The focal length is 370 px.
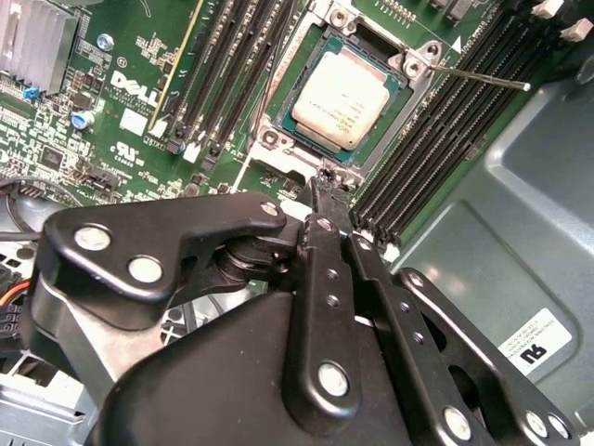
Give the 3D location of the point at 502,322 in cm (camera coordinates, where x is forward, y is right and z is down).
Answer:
(15.6, 8.9, 4.4)

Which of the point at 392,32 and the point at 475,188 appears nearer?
the point at 392,32

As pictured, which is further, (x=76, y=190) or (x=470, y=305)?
(x=76, y=190)

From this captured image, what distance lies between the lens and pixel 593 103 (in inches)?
6.76

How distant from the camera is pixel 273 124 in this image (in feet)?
0.673

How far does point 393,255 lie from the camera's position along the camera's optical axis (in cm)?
23.1

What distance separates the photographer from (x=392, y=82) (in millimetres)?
193

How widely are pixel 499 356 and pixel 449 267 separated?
0.108 m

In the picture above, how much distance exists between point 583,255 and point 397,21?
0.136 metres

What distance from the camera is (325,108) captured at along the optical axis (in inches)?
7.70

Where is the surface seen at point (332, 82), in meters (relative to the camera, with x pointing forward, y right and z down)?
(0.190, 0.019, -0.072)

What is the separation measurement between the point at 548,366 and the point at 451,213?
0.354ft

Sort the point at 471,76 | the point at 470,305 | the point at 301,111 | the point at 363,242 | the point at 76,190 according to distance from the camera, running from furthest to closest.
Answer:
the point at 76,190
the point at 301,111
the point at 470,305
the point at 471,76
the point at 363,242

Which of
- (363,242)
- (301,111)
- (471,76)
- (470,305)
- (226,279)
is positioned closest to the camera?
(226,279)

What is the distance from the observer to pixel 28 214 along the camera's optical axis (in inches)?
9.80

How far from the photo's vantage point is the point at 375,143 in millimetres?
215

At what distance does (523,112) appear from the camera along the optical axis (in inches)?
8.10

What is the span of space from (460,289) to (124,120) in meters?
0.204

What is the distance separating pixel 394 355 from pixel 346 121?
145 millimetres

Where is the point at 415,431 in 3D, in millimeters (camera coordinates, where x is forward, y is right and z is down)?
(67, 22, 39)

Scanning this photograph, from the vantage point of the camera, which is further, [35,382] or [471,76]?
[35,382]

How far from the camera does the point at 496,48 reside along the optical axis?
0.188 metres

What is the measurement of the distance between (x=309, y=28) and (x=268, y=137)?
0.196 ft
